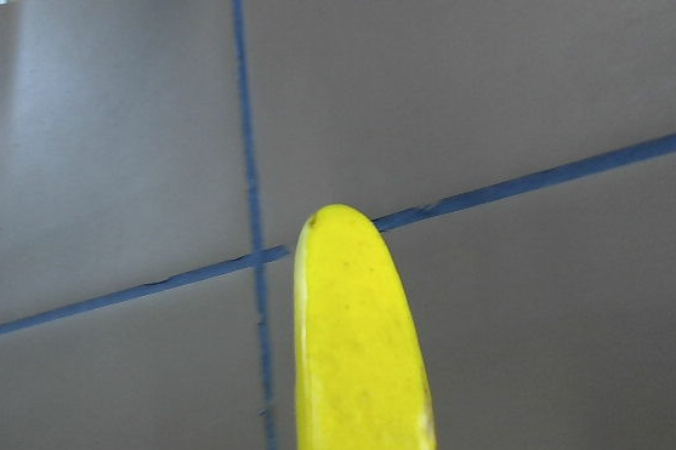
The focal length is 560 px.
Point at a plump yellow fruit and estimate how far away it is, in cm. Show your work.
Location: (365, 425)
Endpoints: (297, 398), (429, 391)
Span in pixels = √((429 - 297)² + (398 - 391)²) = 132 px
True span ≈ 3.0 cm
Distance from the camera = focal length × true span / span in pixels = 560 × 3.0 / 132 = 12.7 cm
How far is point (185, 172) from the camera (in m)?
0.470
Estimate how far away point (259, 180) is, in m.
0.429
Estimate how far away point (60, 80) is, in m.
0.587
